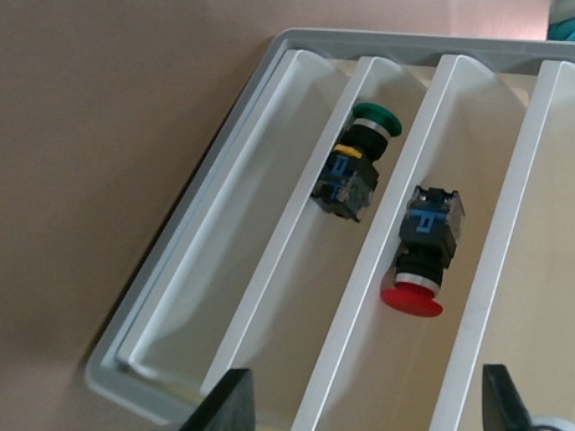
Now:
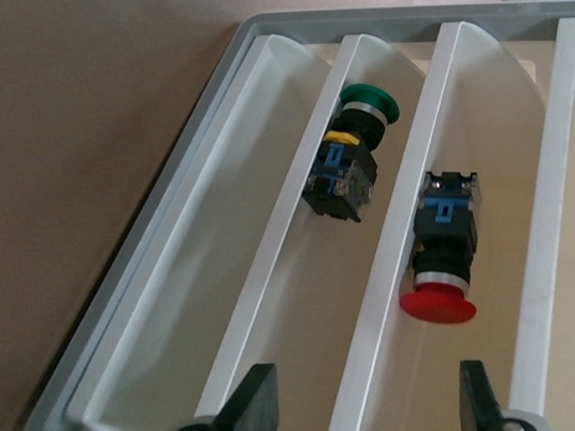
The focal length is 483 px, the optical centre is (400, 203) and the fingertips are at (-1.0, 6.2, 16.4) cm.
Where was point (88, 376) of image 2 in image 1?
[135, 329]
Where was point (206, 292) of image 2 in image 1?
[231, 267]
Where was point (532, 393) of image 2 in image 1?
[459, 383]
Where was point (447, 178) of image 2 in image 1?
[432, 193]
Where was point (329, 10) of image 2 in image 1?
[351, 32]
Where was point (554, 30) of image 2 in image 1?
[538, 69]
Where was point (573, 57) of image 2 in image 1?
[547, 98]
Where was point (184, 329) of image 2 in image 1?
[211, 297]
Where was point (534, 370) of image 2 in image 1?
[464, 365]
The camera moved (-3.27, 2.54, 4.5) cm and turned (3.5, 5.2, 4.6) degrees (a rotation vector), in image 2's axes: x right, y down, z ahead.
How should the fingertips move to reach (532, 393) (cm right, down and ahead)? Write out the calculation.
Same point in image 1: (459, 383)
Lens distortion: small
Without the rotation = (459, 383) rotated by (-3.5, -5.2, -4.6) degrees = (431, 412)
Shift in x = 431 - 532 = -101 px
Pixels from centre = 431 - 400 = 31 px
Depth = (focal length × move right - pixels from centre × move ahead) / shift = (483 × (-3.27) - 31 × 4.5) / (-101) = (-1579.41 - 139.5) / (-101) = -1718.91 / (-101) = 17.0 cm
Right of the camera = (x - centre x) × depth / focal length = (532 - 400) × 17.0 / 483 = 4.6 cm
Down from the camera = (y - centre y) × depth / focal length = (393 - 203) × 17.0 / 483 = 6.7 cm
From the fingertips = (right, down, depth) - fingertips = (4.6, 6.7, 17.0) - (-1.0, 6.2, 16.4) = (5.6, 0.5, 0.6) cm
Between the fingers? no
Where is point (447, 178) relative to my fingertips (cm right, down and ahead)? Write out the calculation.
Same point in image 1: (432, 193)
Lens distortion: small
Without the rotation = (432, 193) rotated by (-3.5, -5.2, -4.6) degrees = (388, 222)
Shift in x = 388 - 447 = -59 px
Pixels from centre = 388 - 400 = -12 px
Depth = (focal length × move right - pixels from centre × move ahead) / shift = (483 × (-3.27) - (-12) × 4.5) / (-59) = (-1579.41 - (-54)) / (-59) = -1525.41 / (-59) = 25.9 cm
Right of the camera = (x - centre x) × depth / focal length = (447 - 400) × 25.9 / 483 = 2.5 cm
Down from the camera = (y - centre y) × depth / focal length = (178 - 203) × 25.9 / 483 = -1.3 cm
From the fingertips = (right, down, depth) - fingertips = (2.5, -1.3, 25.9) - (-1.0, 6.2, 16.4) = (3.5, -7.5, 9.5) cm
Between the fingers? no
